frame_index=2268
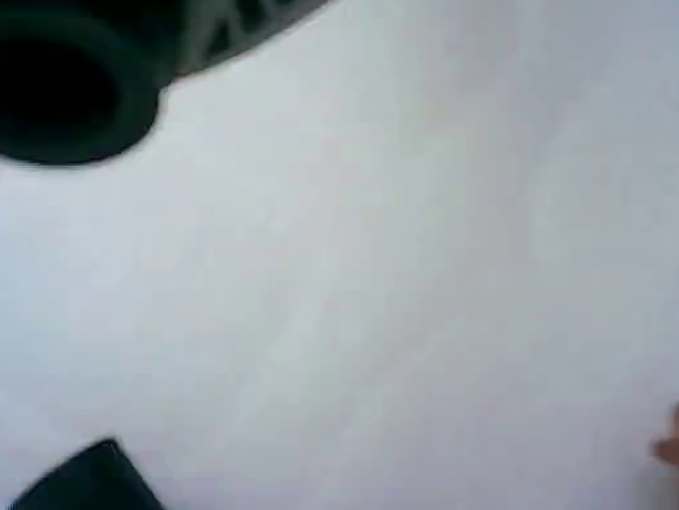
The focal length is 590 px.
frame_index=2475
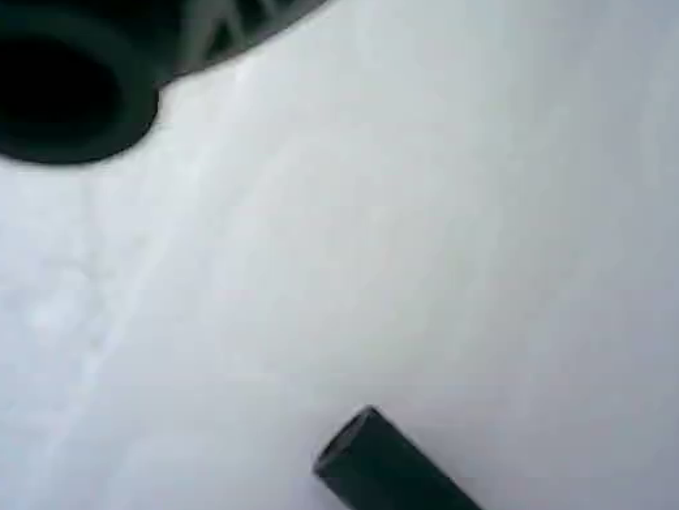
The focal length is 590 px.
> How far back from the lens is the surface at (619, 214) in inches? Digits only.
11.5
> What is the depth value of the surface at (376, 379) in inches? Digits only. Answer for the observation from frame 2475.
11.3
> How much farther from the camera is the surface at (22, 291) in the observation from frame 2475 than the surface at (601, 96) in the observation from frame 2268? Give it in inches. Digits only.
2.0
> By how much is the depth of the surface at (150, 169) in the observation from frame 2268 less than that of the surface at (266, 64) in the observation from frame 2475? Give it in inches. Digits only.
2.1
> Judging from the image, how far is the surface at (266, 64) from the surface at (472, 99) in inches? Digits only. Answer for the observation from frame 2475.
3.9
